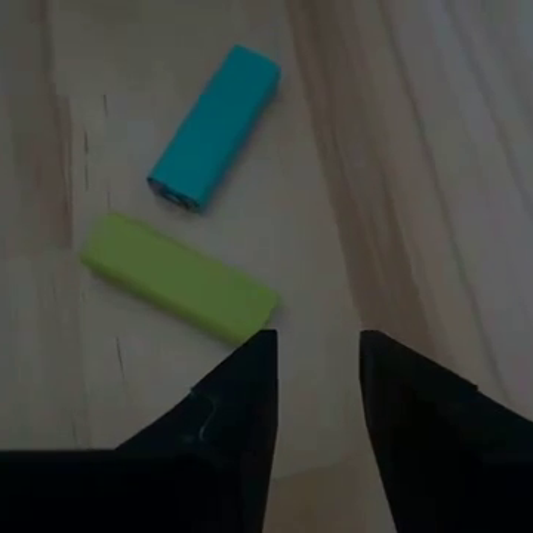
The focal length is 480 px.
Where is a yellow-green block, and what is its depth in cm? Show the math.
Location: (178, 276)
Edges: (90, 232), (266, 323)
Span in pixels = sqrt((266 - 90)^2 + (323 - 232)^2) = 198 px
Real span: about 7.6 cm
Depth = focal length * real span / span in pixels = 480 * 7.6 / 198 = 18.4 cm
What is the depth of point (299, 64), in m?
0.228
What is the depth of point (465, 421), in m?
0.064
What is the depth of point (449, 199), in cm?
21.4
